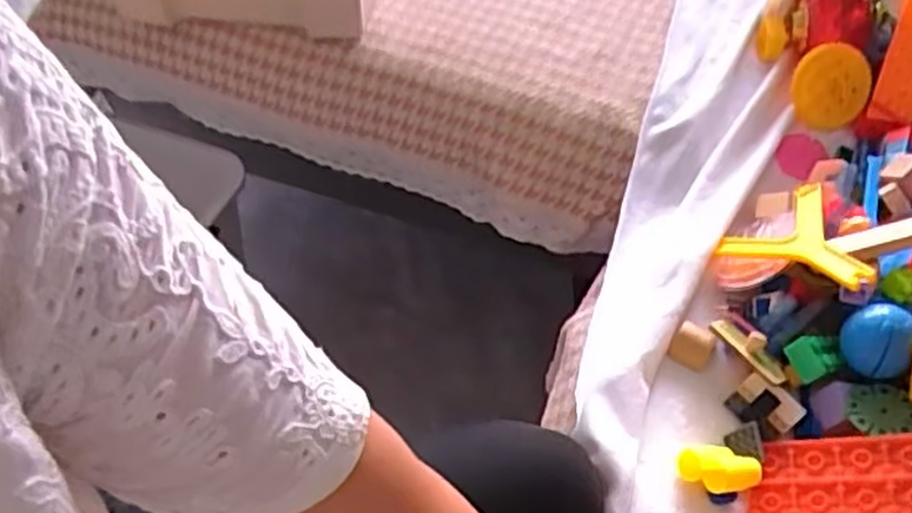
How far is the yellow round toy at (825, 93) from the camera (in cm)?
82.8
